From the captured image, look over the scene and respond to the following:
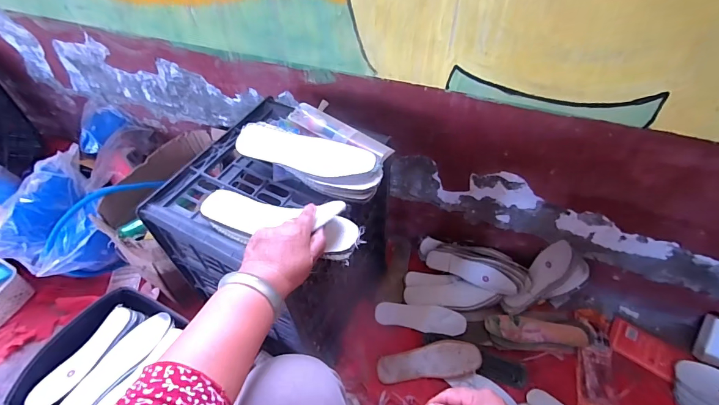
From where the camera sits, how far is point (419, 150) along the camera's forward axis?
0.836 metres

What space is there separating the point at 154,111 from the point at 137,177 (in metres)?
0.265

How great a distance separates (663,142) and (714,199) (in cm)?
16.3

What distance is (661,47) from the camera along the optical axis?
54.2cm

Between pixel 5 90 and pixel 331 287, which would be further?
pixel 5 90

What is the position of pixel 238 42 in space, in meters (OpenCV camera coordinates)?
(-0.260, -0.342, 0.810)

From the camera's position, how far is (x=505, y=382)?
83.6 cm

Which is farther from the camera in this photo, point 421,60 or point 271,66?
point 271,66

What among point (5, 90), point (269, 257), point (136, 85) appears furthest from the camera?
point (5, 90)

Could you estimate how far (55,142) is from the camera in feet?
4.914

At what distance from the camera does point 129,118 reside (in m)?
1.178

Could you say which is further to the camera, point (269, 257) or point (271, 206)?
point (271, 206)

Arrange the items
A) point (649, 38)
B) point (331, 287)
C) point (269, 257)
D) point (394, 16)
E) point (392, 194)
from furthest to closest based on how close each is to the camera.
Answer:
point (392, 194) → point (331, 287) → point (394, 16) → point (649, 38) → point (269, 257)

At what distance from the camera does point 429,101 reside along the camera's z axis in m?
0.735

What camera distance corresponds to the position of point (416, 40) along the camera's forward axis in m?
0.666

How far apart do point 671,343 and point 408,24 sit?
93.5 centimetres

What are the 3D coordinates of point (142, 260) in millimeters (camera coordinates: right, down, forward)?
(-481, 128, 840)

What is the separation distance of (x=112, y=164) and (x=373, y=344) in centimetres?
85.5

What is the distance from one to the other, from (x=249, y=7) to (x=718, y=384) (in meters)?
1.232

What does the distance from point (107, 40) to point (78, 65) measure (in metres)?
0.217

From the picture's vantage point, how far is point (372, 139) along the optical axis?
64.3 cm

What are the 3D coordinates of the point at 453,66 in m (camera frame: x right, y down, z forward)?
(0.167, -0.241, 0.673)

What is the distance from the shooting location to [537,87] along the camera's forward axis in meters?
0.640
